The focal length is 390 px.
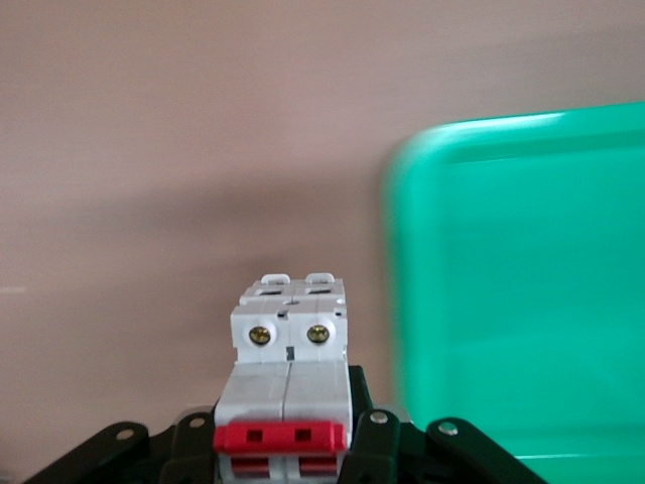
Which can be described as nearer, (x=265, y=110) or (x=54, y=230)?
(x=265, y=110)

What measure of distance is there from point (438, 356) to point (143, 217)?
21.8 cm

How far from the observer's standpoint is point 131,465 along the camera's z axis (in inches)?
4.01

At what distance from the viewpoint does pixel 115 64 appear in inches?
9.19

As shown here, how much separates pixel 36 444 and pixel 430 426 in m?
0.336

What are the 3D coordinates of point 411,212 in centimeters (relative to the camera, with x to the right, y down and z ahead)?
(4.9, -1.8, 22.1)

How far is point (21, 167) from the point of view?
0.826 ft

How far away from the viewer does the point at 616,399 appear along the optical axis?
0.267m

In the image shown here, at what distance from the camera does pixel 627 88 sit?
221 millimetres

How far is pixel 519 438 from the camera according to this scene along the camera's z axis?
27.8cm

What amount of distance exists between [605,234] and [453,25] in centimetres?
15.7

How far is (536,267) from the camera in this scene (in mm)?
248

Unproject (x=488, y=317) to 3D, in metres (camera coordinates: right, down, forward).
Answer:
(0.108, 0.049, 0.257)

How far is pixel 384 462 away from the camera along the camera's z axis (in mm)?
89

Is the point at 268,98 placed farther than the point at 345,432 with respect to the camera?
Yes

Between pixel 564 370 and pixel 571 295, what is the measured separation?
5.4cm

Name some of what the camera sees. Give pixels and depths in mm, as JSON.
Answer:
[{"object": "circuit breaker", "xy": [287, 388], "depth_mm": 113}, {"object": "green tray", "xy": [523, 304], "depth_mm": 254}]

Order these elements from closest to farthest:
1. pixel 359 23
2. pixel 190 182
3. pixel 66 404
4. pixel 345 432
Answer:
pixel 345 432
pixel 359 23
pixel 190 182
pixel 66 404
